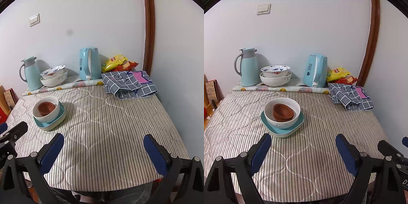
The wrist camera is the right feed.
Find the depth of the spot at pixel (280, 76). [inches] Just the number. 19.9
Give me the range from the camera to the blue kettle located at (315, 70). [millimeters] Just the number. 519
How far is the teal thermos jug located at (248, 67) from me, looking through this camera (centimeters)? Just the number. 47.0
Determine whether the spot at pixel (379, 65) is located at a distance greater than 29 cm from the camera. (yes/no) Yes
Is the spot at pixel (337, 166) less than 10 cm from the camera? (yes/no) No
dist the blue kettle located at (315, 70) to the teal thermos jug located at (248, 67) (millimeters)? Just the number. 398
